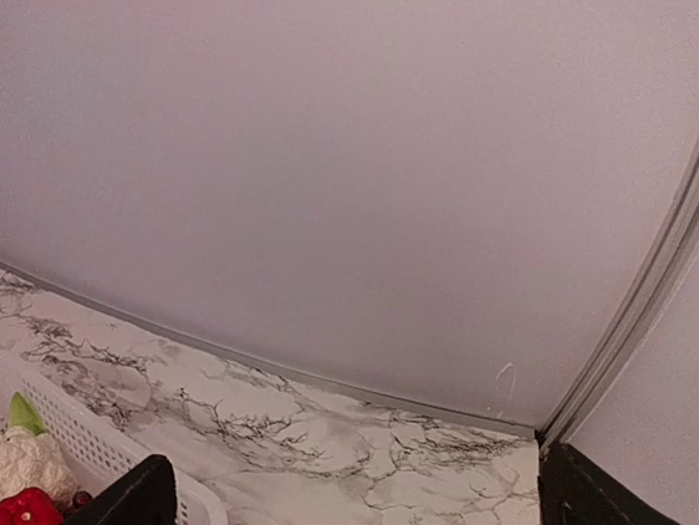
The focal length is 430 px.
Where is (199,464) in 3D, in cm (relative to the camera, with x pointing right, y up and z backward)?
(-16.7, -22.4, -42.0)

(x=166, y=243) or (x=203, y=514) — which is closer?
(x=203, y=514)

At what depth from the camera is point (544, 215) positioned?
1.277 ft

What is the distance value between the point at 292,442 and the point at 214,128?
362 mm

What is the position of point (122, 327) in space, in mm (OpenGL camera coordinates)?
(-338, -97, -573)

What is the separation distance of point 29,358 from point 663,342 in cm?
79.8

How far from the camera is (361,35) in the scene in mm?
348

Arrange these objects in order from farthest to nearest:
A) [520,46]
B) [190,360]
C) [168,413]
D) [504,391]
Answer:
[190,360], [504,391], [168,413], [520,46]

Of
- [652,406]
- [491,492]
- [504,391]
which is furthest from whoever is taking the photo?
[504,391]

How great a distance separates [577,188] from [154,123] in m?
0.46

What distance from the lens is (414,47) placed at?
0.34m

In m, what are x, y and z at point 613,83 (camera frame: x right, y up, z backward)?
(0.236, 0.160, -0.310)

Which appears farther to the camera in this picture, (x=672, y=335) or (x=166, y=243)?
(x=166, y=243)

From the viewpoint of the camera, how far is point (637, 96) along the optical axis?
1.011 feet

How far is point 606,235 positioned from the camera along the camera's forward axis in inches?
14.99

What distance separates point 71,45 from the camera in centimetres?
41.0

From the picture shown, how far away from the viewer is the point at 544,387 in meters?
0.49

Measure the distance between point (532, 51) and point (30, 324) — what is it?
2.442ft

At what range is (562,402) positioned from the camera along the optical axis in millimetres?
492

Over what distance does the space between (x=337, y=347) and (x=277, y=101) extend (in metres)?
0.30

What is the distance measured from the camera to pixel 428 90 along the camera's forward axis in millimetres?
360

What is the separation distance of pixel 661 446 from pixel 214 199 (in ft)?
1.77

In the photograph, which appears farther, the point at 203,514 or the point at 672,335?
the point at 672,335
